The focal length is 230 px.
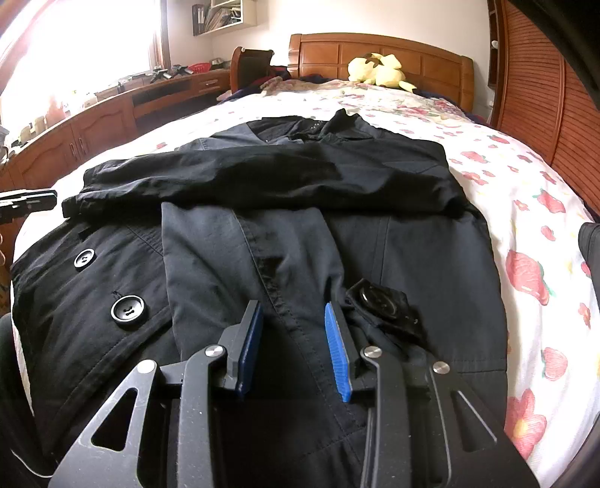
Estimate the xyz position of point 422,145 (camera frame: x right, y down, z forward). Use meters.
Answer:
(0.185, -0.151, 0.266)

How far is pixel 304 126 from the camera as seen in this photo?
40.2 centimetres

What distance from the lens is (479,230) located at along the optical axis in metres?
0.164

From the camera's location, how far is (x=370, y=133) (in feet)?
1.207

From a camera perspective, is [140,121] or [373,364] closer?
[373,364]

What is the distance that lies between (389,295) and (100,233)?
0.756ft

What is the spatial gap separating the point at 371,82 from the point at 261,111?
0.994 m

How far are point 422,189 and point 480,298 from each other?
121 millimetres

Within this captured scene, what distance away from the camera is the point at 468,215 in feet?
0.594

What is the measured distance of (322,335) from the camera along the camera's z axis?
110 mm

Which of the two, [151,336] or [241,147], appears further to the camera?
[241,147]

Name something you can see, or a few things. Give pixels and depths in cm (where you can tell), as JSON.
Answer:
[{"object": "black buttoned coat", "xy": [285, 233], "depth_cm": 16.5}, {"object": "headboard", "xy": [379, 53]}, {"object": "floral bedspread", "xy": [533, 240]}, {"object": "bed", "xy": [525, 210]}]

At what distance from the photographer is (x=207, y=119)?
61.2cm

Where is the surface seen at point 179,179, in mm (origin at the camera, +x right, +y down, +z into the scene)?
(-100, -63, 178)

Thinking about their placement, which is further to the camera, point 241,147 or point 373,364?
point 241,147

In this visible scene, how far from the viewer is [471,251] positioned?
0.482 ft

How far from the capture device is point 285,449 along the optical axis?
0.069m

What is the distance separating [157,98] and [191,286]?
143.4 centimetres
